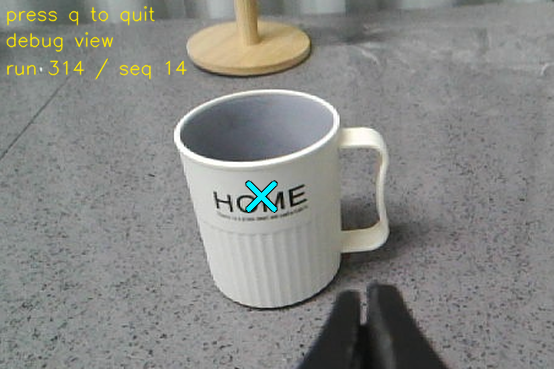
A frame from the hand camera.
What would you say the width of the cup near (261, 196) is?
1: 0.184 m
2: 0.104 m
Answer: 2
